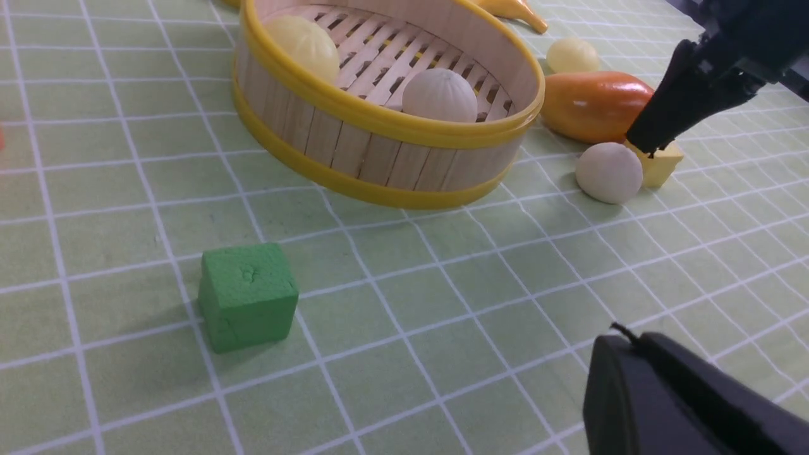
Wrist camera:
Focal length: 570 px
the loose yellow bun-the green cube closer to camera:
The green cube
width of the green cube:
4.7 cm
